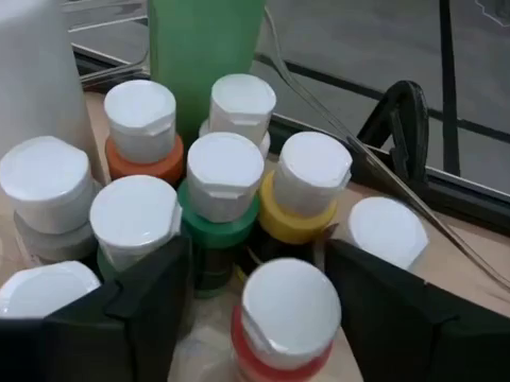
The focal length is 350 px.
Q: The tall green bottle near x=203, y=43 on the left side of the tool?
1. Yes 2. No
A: 1
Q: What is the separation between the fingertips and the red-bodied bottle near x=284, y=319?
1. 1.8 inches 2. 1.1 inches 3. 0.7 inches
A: 2
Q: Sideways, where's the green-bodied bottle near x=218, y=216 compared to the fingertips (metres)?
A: left: 0.014 metres
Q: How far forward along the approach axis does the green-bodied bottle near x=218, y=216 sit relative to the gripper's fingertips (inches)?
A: 0.8 inches
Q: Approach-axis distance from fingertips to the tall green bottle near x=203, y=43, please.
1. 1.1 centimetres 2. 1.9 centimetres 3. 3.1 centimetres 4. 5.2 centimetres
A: 4
